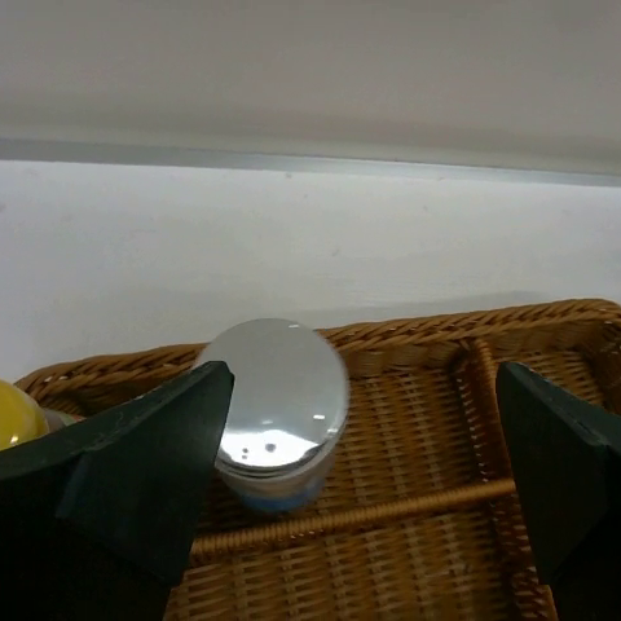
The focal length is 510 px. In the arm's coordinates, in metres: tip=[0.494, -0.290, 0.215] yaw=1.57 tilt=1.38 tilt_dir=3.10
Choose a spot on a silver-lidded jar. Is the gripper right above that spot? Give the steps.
Silver-lidded jar: at (290, 395)
Where the gripper would land: (342, 413)
Offset right in the image ≈ -0.019 m
Offset up in the image ≈ 0.005 m
Image right, in the arm's axes = (cos(yaw), sin(yaw)) = (cos(1.57), sin(1.57)) = (0.001, 1.000)
Image up, in the arm's axes = (-sin(yaw), cos(yaw)) = (-1.000, 0.001)
Move = offset right × image right + offset up × image up = -0.019 × (0.001, 1.000) + 0.005 × (-1.000, 0.001) = (-0.005, -0.019) m
New position = tip + move = (0.494, -0.290) + (-0.005, -0.019) = (0.489, -0.309) m
Length of the move = √((-0.005)² + (-0.019)²) = 0.01965 m
Lined up (within 0.02 m)? 0.01965 < 0.02, so yes
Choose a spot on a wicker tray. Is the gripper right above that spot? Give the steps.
Wicker tray: at (410, 533)
Where the gripper would land: (342, 413)
Offset right in the image ≈ 0.065 m
Offset up in the image ≈ -0.027 m
Image right, in the arm's axes = (cos(yaw), sin(yaw)) = (cos(1.57), sin(1.57)) = (0.001, 1.000)
Image up, in the arm's axes = (-sin(yaw), cos(yaw)) = (-1.000, 0.001)
Move = offset right × image right + offset up × image up = 0.065 × (0.001, 1.000) + (-0.027) × (-1.000, 0.001) = (0.027, 0.065) m
New position = tip + move = (0.494, -0.290) + (0.027, 0.065) = (0.521, -0.225) m
Length of the move = √(0.027² + 0.065²) = 0.070 m
Lined up (within 0.02 m)? 0.070 ≥ 0.02, so no
